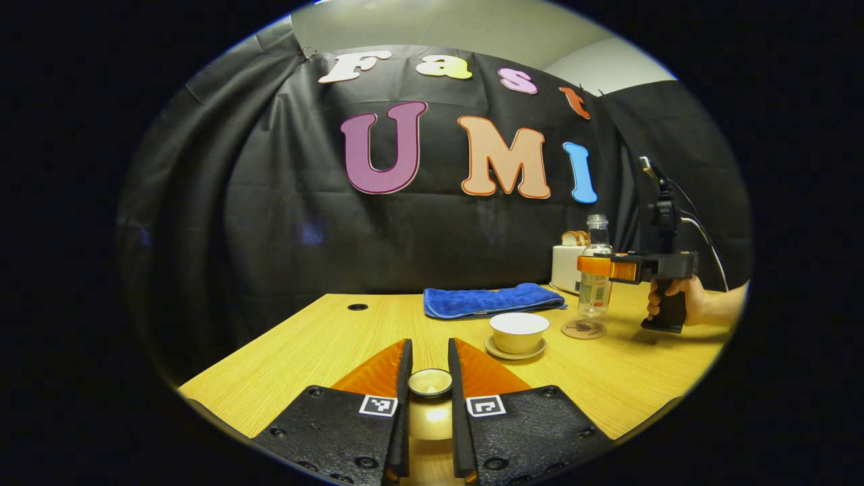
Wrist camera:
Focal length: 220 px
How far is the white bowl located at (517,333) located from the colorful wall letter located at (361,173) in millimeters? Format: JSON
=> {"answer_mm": 582}
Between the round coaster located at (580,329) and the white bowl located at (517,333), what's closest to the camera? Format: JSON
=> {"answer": "white bowl"}
